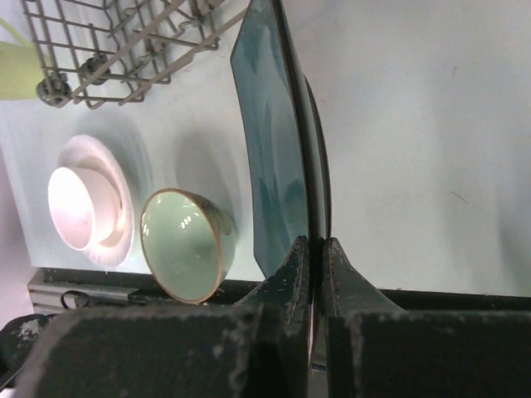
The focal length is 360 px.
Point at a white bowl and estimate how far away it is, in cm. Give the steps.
Pixel: (81, 194)
Edge pixels: (83, 168), (83, 249)
Size in the image = 249 - 168 = 81 px
Real size ≈ 10.8 cm
Distance from the camera = focal length * real size / size in the image = 360 * 10.8 / 81 = 48.0 cm
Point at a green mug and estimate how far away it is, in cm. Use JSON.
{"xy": [3, 76], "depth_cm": 47.8}
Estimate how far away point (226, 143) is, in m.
0.39
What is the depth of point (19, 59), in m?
0.49
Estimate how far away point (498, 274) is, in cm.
26.9
